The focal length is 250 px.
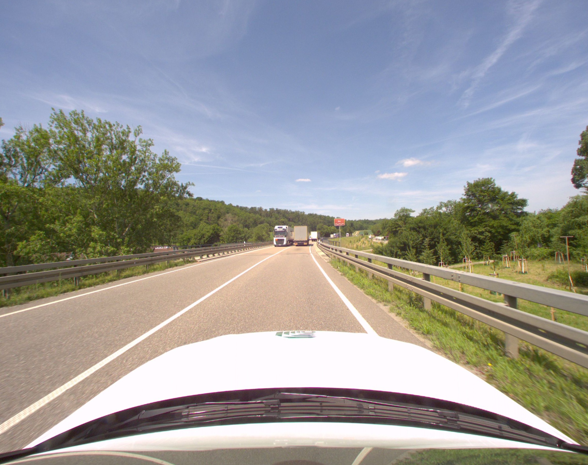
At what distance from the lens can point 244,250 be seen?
3087cm

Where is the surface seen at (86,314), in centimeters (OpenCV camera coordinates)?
(-435, 169, 508)

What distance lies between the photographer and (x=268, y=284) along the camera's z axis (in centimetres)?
821

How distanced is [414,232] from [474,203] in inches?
662

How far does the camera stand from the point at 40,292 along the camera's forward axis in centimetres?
724

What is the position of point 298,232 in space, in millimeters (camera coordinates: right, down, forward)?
(744, 108, 46153)

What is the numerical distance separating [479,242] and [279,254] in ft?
160

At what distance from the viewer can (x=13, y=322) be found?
15.1 ft

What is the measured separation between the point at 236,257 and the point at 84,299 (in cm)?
1392

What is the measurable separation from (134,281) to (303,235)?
3779 cm

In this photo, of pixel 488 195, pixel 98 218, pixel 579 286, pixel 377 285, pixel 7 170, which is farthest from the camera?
pixel 488 195

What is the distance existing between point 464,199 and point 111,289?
6368cm

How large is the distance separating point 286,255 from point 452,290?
19643mm

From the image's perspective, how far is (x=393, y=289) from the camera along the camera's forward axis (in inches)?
278

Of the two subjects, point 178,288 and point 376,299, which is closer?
point 376,299

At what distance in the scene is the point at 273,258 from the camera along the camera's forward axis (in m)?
18.9

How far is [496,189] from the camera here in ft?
165

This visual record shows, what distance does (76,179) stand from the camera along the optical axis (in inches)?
1094

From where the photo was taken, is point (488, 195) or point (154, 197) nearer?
point (154, 197)

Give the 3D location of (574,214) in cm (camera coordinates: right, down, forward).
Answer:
(4931, -314, 4382)

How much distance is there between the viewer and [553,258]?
134 feet

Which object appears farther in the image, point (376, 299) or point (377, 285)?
point (377, 285)

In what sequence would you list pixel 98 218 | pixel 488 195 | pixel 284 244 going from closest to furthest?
pixel 98 218 → pixel 284 244 → pixel 488 195
